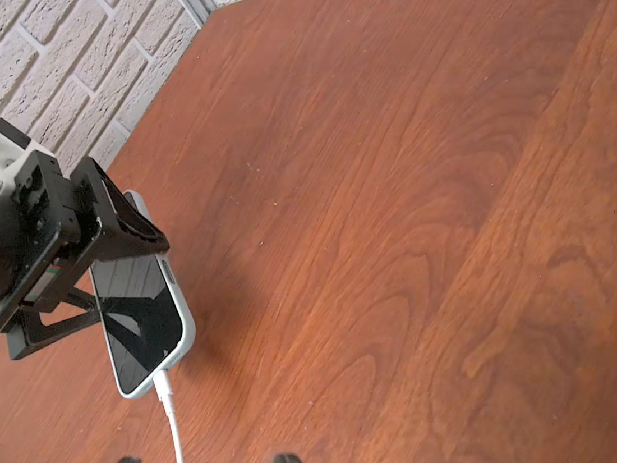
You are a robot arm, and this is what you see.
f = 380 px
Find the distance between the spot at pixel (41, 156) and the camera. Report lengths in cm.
19.3 centimetres
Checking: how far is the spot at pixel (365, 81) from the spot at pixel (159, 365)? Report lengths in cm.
28.2 centimetres
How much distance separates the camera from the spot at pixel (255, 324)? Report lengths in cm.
27.5 centimetres
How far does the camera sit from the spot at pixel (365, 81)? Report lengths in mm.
363 millimetres
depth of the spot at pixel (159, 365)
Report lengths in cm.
22.7 centimetres
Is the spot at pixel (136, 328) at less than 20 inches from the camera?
yes
